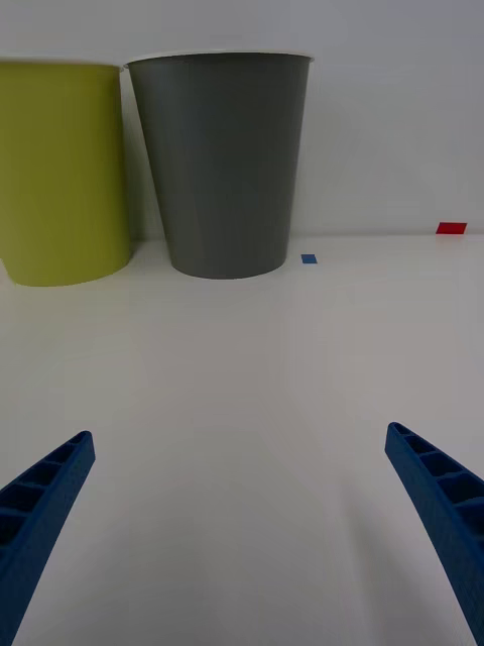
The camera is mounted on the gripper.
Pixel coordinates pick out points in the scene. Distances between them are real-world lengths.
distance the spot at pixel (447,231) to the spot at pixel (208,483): 59.2 centimeters
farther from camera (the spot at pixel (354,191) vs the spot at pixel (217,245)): The spot at pixel (354,191)
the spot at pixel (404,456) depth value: 13.5 centimeters
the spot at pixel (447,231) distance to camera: 63.2 centimeters
